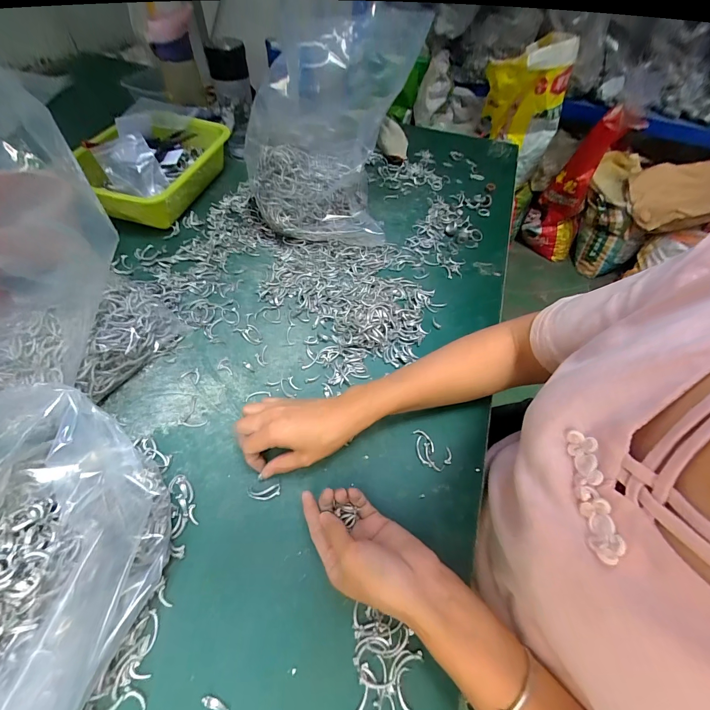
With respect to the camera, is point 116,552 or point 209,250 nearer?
point 116,552

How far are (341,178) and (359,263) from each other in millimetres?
155

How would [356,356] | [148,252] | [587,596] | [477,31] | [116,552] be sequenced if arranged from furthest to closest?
1. [477,31]
2. [148,252]
3. [356,356]
4. [116,552]
5. [587,596]

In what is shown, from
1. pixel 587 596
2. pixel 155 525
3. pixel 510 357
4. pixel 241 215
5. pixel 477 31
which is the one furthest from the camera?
pixel 477 31

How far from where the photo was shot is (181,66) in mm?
781

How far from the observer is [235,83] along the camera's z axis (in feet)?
2.203

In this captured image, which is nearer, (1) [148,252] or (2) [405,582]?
(2) [405,582]

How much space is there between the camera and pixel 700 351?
18.1cm

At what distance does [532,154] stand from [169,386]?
176.2 centimetres

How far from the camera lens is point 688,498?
6.27 inches

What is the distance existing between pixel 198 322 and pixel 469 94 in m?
1.753

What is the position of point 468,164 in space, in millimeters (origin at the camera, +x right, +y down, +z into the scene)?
(253, -424, 744)

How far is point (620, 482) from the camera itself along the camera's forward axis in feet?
0.619

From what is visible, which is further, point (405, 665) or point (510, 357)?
point (510, 357)

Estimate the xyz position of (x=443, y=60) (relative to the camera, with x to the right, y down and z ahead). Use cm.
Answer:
(37.6, -125.0, 142.0)

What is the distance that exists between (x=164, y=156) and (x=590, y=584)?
0.815 m

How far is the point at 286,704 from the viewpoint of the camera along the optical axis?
263 mm

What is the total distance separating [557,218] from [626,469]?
1.887 m

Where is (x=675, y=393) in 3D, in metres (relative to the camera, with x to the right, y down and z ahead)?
(0.177, 0.021, 0.185)

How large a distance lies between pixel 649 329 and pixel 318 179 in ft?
1.627

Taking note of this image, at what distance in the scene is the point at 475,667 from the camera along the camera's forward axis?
0.228 metres

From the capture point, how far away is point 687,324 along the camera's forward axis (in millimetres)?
199

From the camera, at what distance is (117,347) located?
0.384 m
